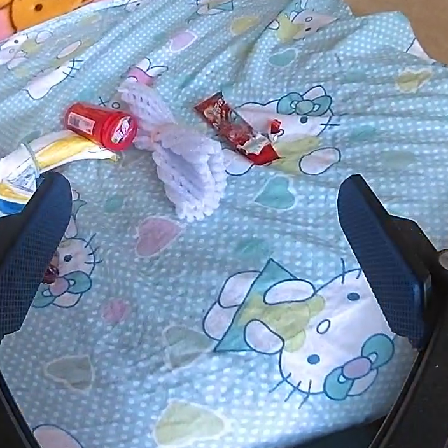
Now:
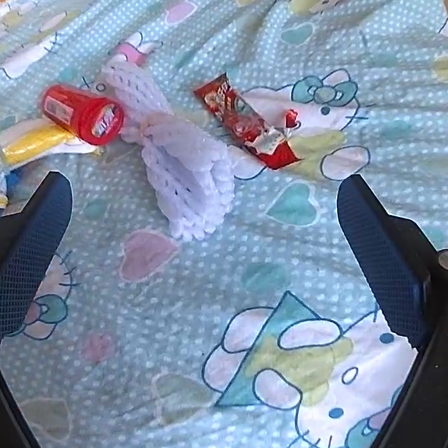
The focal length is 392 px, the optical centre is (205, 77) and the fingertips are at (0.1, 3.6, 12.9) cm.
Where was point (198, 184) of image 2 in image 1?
[198, 174]
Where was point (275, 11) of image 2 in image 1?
[264, 38]
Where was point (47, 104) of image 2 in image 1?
[70, 119]
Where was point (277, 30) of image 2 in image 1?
[265, 54]
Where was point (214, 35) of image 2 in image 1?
[212, 61]
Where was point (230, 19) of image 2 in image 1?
[225, 46]
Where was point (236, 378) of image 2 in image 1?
[230, 328]
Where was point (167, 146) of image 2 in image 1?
[173, 147]
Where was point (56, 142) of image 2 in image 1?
[80, 149]
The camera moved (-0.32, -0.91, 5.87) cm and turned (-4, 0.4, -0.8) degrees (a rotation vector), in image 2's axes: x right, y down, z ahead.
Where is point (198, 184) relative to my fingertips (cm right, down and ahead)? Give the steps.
Match in image 1: (198, 174)
Lens distortion: small
Corrected for the turn = (198, 174) rotated by (4, -0.4, 0.8) degrees = (194, 145)
Shift in y = 145 - 184 = -39 px
Pixels from centre = 145 - 77 = 68 px
Depth = (focal length * move down - pixels from centre * move ahead) / shift = (392 * (-0.91) - 68 * 5.87) / (-39) = (-356.72 - 399.16) / (-39) = -755.88 / (-39) = 19.4 cm
Right of the camera = (x - centre x) * depth / focal length = (198 - 205) * 19.4 / 392 = -0.3 cm
Down from the camera = (y - centre y) * depth / focal length = (184 - 77) * 19.4 / 392 = 5.3 cm
Offset = (right, down, depth) - fingertips = (-0.3, 5.3, 19.4) - (0.1, 3.6, 12.9) = (-0.4, 1.7, 6.5) cm
Would the fingertips close on that exact spot? no
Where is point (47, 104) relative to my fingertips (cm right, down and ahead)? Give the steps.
Match in image 1: (70, 119)
Lens distortion: too large to triangulate
Depth by eye: about 29.5 cm
Right of the camera: about -12.6 cm
Down from the camera: about 2.1 cm
Offset = (right, down, depth) - fingertips = (-12.6, 2.1, 29.5) - (0.1, 3.6, 12.9) = (-12.7, -1.5, 16.6) cm
Would the fingertips close on that exact spot? no
